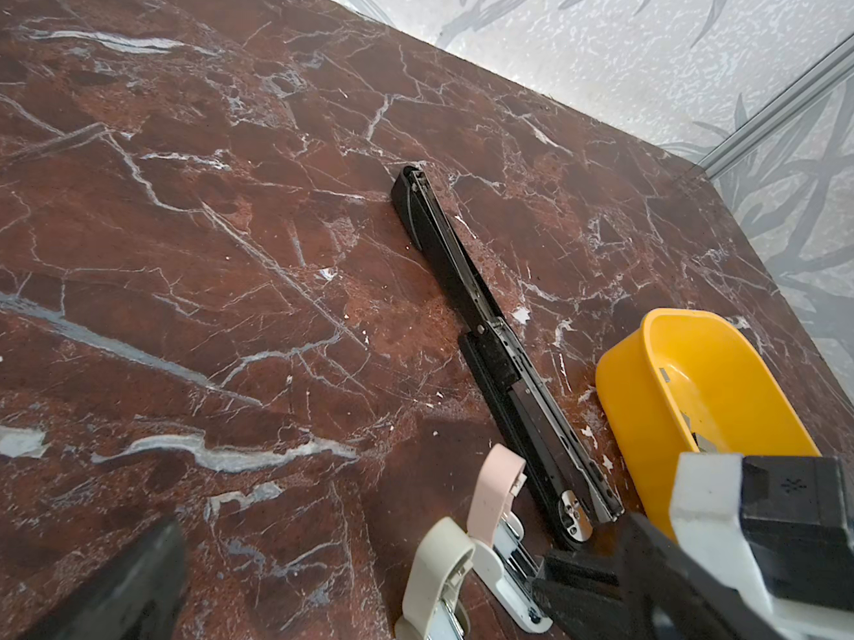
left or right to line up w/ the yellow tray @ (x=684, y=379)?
right

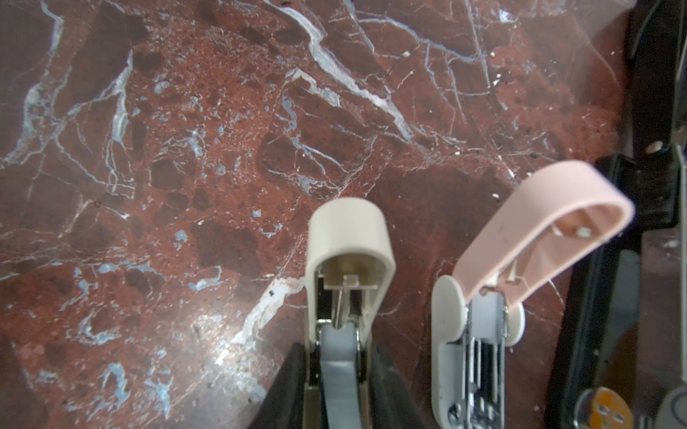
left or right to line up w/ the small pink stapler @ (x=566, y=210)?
right

